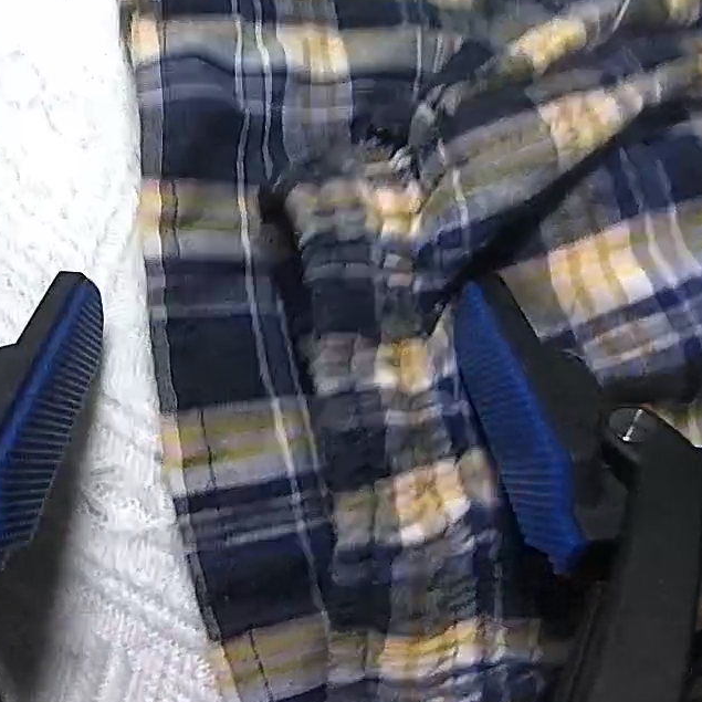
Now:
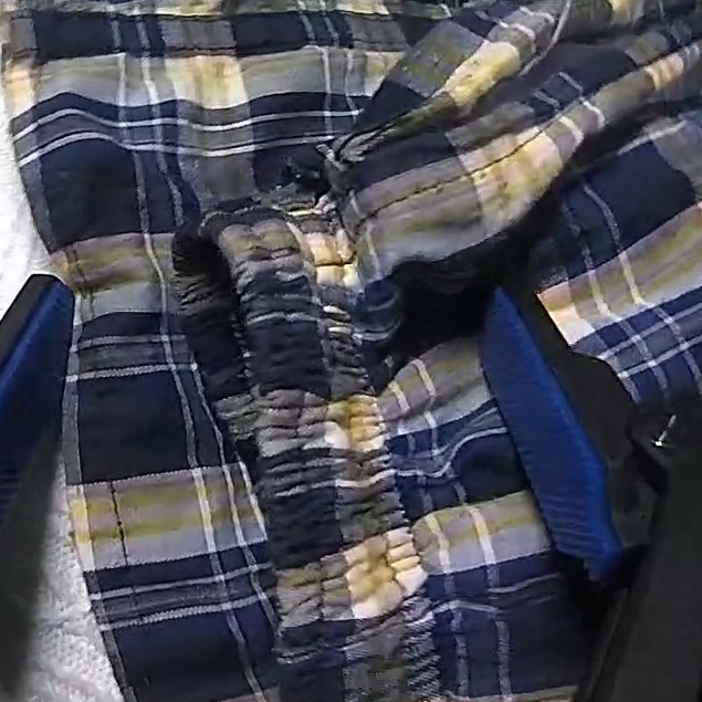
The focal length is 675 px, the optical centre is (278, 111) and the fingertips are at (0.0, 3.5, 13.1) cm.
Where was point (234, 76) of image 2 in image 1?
[338, 46]
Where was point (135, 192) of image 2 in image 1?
[237, 145]
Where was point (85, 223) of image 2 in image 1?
[190, 170]
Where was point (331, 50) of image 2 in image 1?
[423, 30]
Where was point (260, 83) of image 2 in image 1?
[360, 53]
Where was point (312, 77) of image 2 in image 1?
[406, 53]
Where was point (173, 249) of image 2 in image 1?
[257, 200]
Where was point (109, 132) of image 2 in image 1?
[226, 84]
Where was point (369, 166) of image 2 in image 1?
[460, 117]
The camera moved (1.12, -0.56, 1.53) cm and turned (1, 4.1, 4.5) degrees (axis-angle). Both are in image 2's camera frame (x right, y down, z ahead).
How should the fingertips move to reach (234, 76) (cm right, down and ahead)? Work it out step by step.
Same point in image 1: (338, 46)
Lens distortion: small
With the camera's turn undone = (338, 46) rotated by (-1, -4.1, -4.5) degrees = (285, 55)
Shift in x = 285 − 234 = 51 px
Pixels from centre = 285 − 278 = 7 px
Depth = (focal length × move right − pixels from centre × move ahead) ÷ shift = (675 × 1.12 − 7 × 1.53) ÷ 51 = (756 − 10.71) ÷ 51 = 745.29 ÷ 51 = 14.6 cm
Right of the camera = (x − centre x) × depth ÷ focal length = (234 − 278) × 14.6 ÷ 675 = -1.0 cm
Down from the camera = (y − centre y) × depth ÷ focal length = (76 − 111) × 14.6 ÷ 675 = -0.8 cm
Offset = (right, down, depth) − fingertips = (-1.0, -0.8, 14.6) − (0.0, 3.5, 13.1) = (-1.0, -4.3, 1.5) cm
Between the fingers? no
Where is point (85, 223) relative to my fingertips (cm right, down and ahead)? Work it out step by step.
Same point in image 1: (190, 170)
Lens distortion: too large to triangulate
Depth ≈ 12.1 cm
Right of the camera ≈ -3.6 cm
Down from the camera ≈ 2.1 cm
Offset = (right, down, depth) − fingertips = (-3.6, 2.1, 12.1) − (0.0, 3.5, 13.1) = (-3.6, -1.4, -1.0) cm
Between the fingers? maybe
